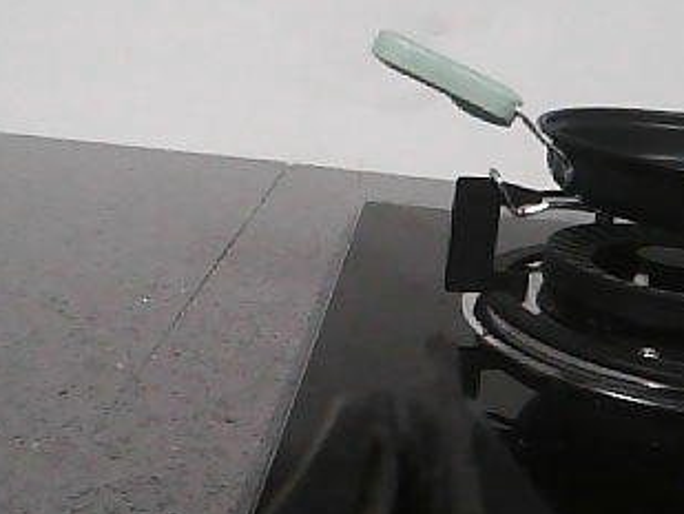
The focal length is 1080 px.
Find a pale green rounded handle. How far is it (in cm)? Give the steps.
Position in the image: (477, 94)
Opposite edges: (374, 44), (514, 112)
Size in pixels = √((514 − 374)² + (112 − 44)²) = 156 px
Real size ≈ 6.0 cm
Depth = focal length × real size / size in pixels = 1080 × 6.0 / 156 = 41.5 cm
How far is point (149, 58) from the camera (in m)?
0.73
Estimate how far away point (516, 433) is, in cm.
37.4
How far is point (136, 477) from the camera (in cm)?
33.0
